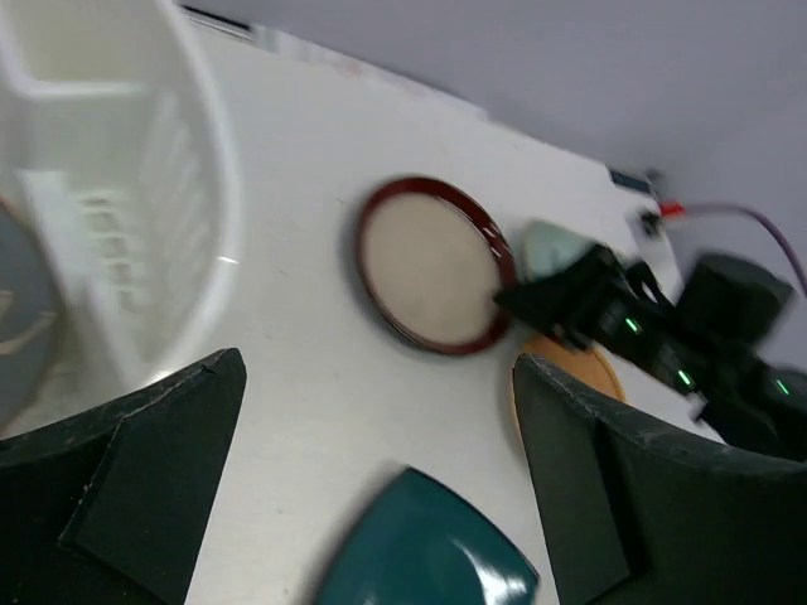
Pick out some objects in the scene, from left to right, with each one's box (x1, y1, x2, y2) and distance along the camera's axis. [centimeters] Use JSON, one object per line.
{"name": "white plastic dish rack", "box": [0, 0, 242, 413], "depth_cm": 35.0}
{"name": "dark green plate", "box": [315, 468, 538, 605], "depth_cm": 40.3}

